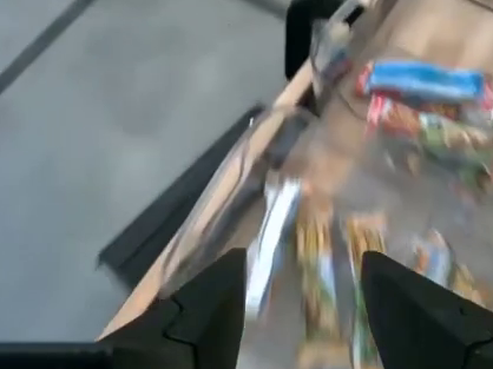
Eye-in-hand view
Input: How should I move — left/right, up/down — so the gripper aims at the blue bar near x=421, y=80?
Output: Correction is 0.133 m to the right and 0.042 m up.
